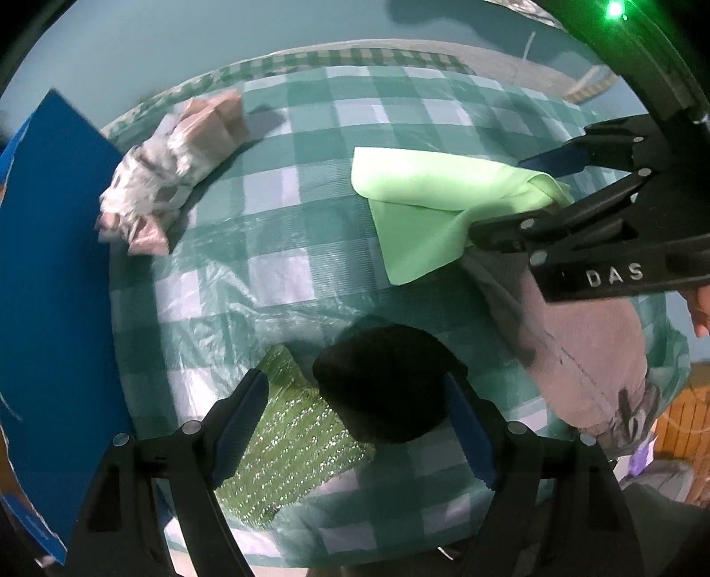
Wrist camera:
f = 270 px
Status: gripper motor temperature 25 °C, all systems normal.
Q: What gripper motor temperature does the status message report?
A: 25 °C
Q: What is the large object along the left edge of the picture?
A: It is a blue box or panel, only partly in view.
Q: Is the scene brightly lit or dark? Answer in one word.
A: Bright
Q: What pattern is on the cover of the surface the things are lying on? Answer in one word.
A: Checkered
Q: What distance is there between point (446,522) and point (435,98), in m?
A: approx 0.323 meters
